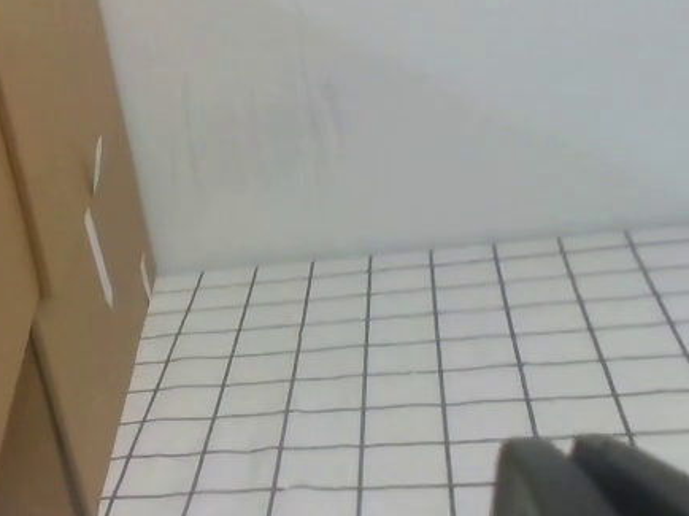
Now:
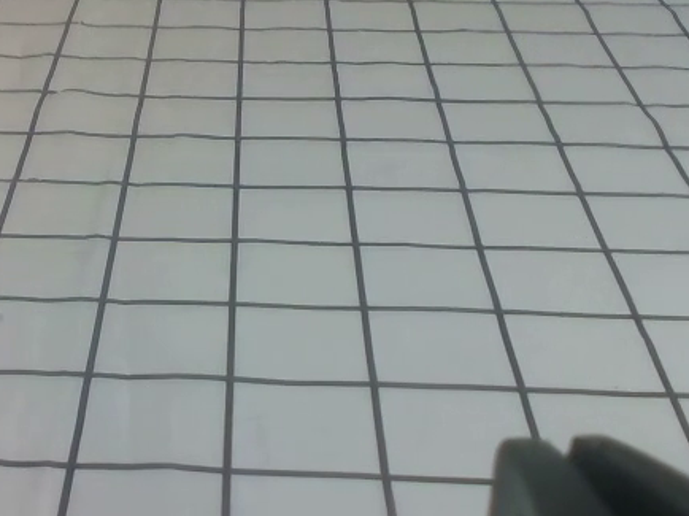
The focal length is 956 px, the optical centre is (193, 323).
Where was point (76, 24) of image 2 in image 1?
[294, 412]
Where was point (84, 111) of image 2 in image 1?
[310, 510]
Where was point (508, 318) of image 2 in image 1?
out of view
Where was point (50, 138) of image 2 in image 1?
out of view
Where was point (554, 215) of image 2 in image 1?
out of view
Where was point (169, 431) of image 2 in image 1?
out of view
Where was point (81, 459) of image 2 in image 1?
out of view
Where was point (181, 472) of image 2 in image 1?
out of view
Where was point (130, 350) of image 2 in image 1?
out of view
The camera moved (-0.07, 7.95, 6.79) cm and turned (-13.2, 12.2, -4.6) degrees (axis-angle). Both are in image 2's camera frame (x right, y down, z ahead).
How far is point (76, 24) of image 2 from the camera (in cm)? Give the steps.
Same point in image 1: (294, 412)
Lens distortion: small
Corrected for the turn = (294, 412) rotated by (13.2, -12.2, 4.6) degrees = (90, 190)
Shift in y = 190 - 24 = 166 px
Pixels from centre = 190 - 323 = -133 px
Depth = (focal length * move down - pixels from centre * move ahead) / shift = (956 * 7.95 - (-133) * 6.79) / 166 = (7600.2 - (-903.07)) / 166 = 8503.27 / 166 = 51.2 cm
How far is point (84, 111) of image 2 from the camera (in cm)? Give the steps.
Same point in image 1: (310, 510)
Lens distortion: small
Corrected for the turn = (310, 510) rotated by (13.2, -12.2, 4.6) degrees = (98, 287)
Shift in y = 287 - 111 = 176 px
Pixels from centre = 287 - 323 = -36 px
Depth = (focal length * move down - pixels from centre * move ahead) / shift = (956 * 7.95 - (-36) * 6.79) / 176 = (7600.2 - (-244.44)) / 176 = 7844.64 / 176 = 44.6 cm
